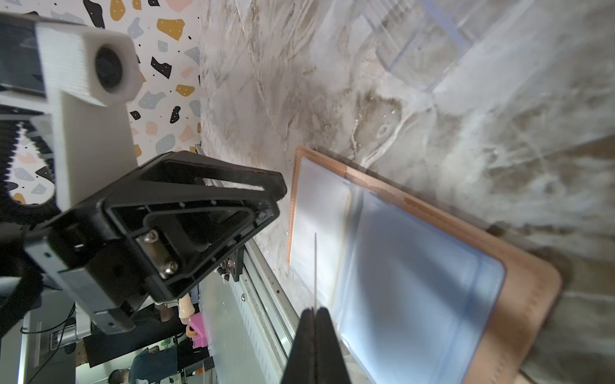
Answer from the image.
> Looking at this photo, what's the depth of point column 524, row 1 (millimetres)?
74mm
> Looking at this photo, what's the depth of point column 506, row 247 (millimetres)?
84mm
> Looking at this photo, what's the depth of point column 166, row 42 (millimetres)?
544mm
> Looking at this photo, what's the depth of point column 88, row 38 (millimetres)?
113mm
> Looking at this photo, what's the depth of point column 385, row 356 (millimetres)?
135mm
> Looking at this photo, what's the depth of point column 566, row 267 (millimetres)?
73mm
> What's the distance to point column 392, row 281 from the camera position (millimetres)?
126mm
